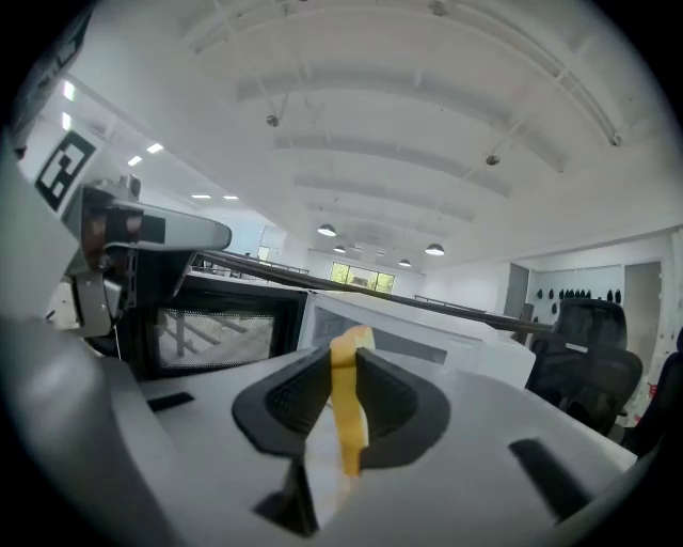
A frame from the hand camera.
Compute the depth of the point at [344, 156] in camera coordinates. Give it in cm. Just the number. 311.4
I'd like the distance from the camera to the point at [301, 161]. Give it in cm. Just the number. 350.9
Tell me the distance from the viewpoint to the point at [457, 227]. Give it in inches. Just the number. 171.7
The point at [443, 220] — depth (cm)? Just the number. 430.8
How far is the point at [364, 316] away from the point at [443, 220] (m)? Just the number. 5.239
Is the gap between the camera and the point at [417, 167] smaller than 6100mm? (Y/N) Y.
